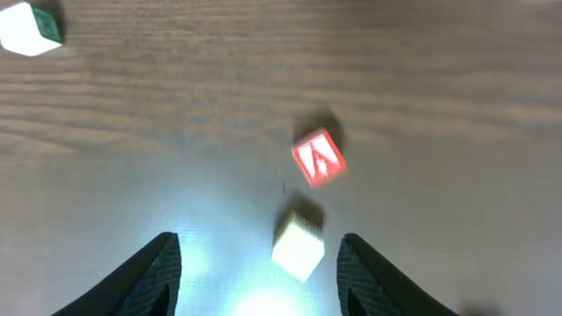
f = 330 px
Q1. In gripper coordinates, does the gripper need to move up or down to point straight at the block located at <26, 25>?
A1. up

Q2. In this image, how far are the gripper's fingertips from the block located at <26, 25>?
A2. 10.6 in

